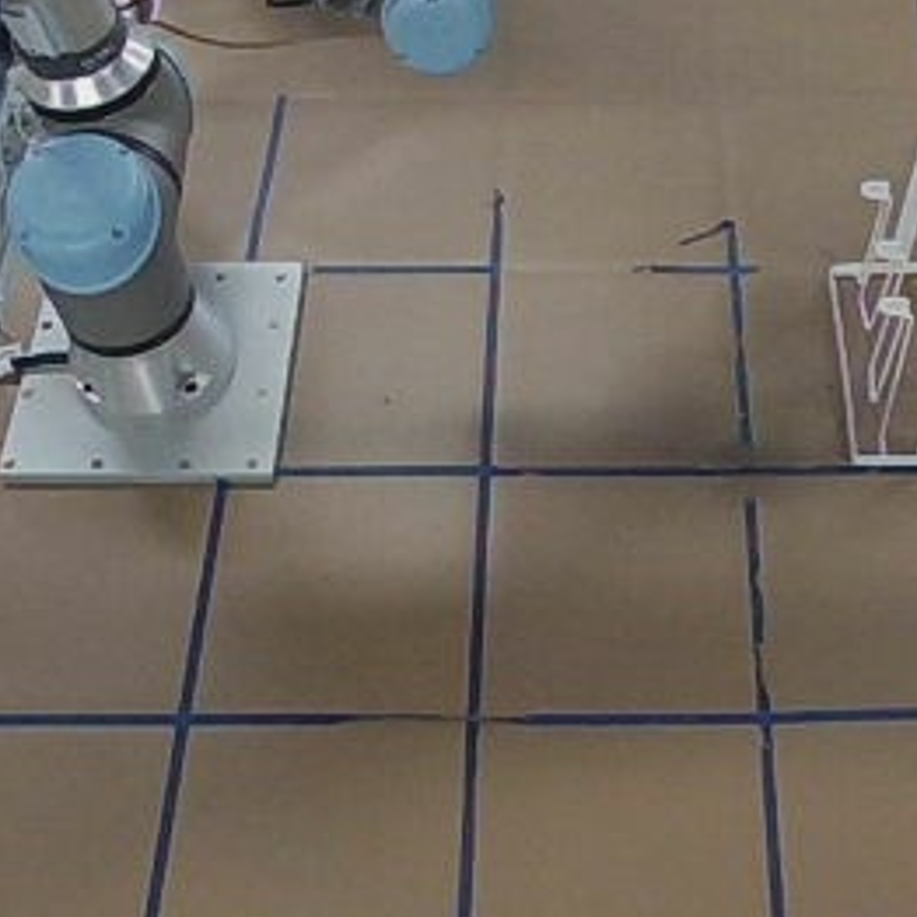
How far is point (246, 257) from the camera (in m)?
1.294
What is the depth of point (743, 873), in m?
0.998
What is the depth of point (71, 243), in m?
1.019
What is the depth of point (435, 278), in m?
1.293
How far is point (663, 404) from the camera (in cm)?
121.5
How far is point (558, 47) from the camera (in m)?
1.456
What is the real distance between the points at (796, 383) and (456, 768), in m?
0.483
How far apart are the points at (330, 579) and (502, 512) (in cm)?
16.1
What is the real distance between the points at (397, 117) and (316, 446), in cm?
42.8
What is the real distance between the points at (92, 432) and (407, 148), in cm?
45.4
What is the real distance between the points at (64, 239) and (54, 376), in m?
0.228
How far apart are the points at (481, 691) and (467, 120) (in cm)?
66.7
